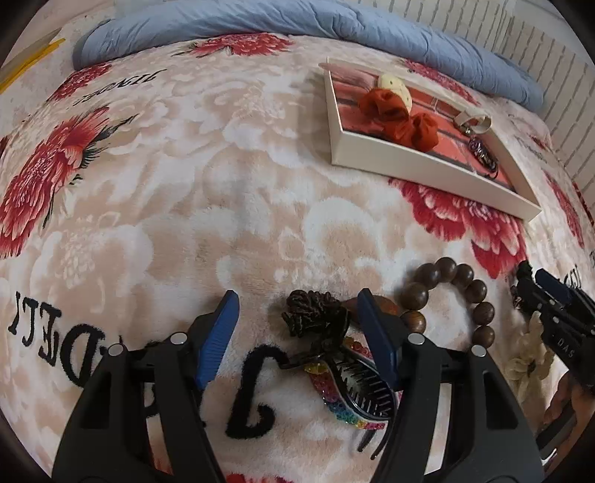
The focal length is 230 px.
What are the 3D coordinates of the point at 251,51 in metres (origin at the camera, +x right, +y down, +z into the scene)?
(-0.095, -0.379, 0.351)

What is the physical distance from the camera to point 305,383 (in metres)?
0.106

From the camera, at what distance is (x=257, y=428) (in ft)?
0.290

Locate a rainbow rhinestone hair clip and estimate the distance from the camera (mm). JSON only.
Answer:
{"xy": [349, 389], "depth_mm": 91}

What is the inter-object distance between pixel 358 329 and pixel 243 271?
7.6cm

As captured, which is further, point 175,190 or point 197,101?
point 197,101

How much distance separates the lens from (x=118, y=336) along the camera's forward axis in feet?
0.323

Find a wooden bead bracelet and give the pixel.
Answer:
(465, 277)

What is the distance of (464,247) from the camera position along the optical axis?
0.167 m

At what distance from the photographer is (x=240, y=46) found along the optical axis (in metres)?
0.368

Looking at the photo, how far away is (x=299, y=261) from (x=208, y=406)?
103mm

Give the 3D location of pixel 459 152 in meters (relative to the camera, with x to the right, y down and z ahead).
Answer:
(0.225, -0.116, 0.246)

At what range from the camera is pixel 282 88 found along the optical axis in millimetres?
256

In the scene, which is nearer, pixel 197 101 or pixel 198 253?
pixel 198 253

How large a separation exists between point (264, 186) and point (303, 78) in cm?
23.5

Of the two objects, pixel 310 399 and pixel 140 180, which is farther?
pixel 140 180

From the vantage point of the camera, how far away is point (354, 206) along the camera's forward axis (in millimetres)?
170

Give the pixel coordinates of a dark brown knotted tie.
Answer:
[312,313]

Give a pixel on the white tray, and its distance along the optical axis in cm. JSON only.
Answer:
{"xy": [427, 163], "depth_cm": 16.6}

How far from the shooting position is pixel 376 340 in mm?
81

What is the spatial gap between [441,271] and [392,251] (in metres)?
0.041
